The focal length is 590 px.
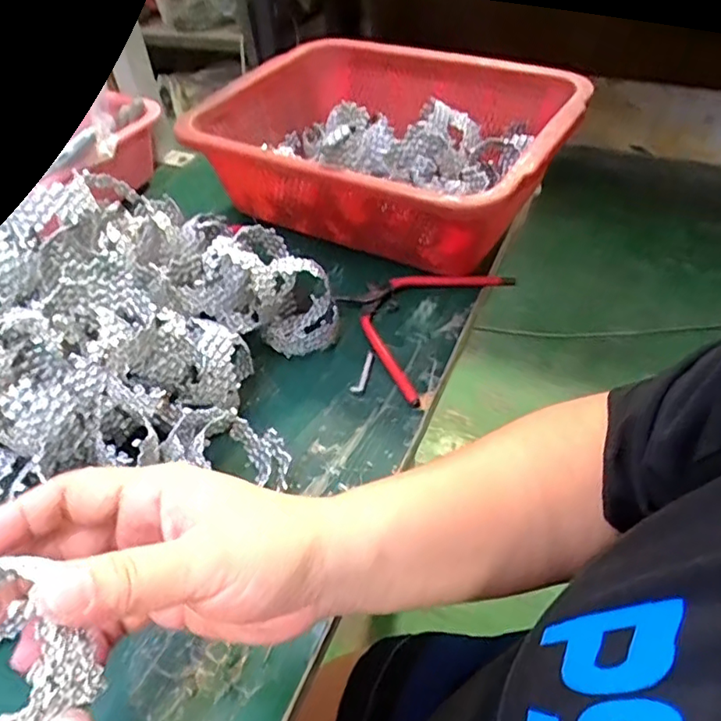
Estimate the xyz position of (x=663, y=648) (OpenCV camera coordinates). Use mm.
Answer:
(92, 87, 180)

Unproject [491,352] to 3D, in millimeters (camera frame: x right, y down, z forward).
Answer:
(306, -19, 1385)

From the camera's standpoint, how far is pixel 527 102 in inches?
22.05

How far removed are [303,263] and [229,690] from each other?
28.4cm

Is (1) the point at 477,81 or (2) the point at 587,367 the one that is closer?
(1) the point at 477,81

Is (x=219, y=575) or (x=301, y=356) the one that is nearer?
(x=219, y=575)

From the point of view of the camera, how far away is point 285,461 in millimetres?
384

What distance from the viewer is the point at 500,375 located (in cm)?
136.1

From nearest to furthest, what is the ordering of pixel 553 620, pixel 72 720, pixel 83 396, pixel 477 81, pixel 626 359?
pixel 72 720 < pixel 553 620 < pixel 83 396 < pixel 477 81 < pixel 626 359

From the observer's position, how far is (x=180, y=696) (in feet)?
1.010

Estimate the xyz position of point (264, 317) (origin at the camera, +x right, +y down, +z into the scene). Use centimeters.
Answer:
(-7.2, -3.2, 44.3)

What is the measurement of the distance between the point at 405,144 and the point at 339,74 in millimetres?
211

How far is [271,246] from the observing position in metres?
0.486

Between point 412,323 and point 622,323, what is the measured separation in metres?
1.210

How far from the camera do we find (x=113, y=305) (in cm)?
37.5

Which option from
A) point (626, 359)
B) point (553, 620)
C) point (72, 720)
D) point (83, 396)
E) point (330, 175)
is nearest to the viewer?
point (72, 720)

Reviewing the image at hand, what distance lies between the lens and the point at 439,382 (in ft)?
1.461

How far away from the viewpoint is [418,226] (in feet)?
1.523

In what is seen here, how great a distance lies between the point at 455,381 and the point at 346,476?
0.931 meters

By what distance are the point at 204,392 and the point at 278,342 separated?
0.083 meters

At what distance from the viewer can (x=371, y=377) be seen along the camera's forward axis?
0.452 meters

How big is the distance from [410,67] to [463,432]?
814mm

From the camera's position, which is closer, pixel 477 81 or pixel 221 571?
pixel 221 571
